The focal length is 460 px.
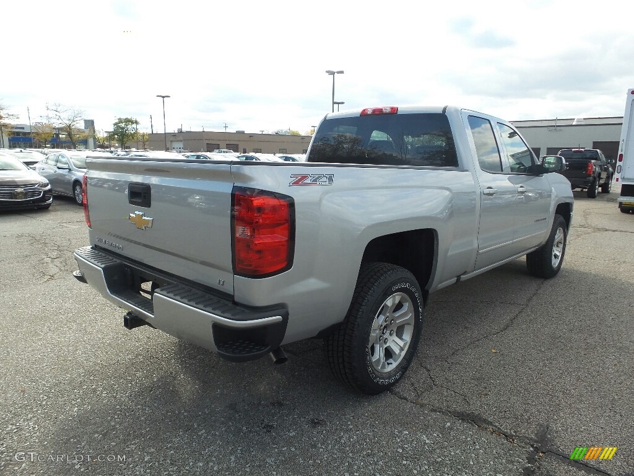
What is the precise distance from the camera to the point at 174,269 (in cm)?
279

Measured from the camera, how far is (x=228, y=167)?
2.37 meters

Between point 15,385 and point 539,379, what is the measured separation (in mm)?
3666

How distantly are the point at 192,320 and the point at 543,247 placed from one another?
486cm

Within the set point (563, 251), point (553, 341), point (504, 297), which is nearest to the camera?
point (553, 341)

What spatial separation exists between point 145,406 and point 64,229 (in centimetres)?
750

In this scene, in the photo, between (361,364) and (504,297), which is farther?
(504,297)

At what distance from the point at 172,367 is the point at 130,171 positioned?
146 centimetres

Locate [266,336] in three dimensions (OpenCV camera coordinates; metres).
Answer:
(-0.26, 0.51, 2.38)

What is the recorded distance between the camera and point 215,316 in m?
2.32

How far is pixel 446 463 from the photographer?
244 cm

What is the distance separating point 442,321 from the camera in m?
4.48

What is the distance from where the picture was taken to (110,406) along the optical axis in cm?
293

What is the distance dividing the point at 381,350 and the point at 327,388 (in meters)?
0.47

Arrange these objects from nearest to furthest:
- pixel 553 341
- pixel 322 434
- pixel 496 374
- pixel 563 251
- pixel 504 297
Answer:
pixel 322 434, pixel 496 374, pixel 553 341, pixel 504 297, pixel 563 251

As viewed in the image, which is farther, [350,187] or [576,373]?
[576,373]

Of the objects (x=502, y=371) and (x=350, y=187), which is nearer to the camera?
(x=350, y=187)

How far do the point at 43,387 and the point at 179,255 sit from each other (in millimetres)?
1449

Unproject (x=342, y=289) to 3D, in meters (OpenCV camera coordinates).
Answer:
(0.15, 0.30, 2.71)

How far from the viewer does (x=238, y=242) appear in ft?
7.70

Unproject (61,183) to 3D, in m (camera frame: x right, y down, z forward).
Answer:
(-7.63, -1.62, 13.81)

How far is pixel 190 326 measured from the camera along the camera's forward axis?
2467 millimetres

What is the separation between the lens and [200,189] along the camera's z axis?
2500mm
